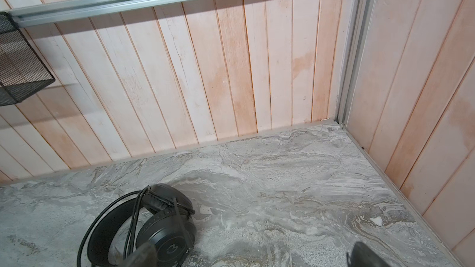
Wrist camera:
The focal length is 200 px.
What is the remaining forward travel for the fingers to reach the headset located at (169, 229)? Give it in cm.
17.2 cm
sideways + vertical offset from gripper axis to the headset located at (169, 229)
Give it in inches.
left 5.2 in, down 7.3 in
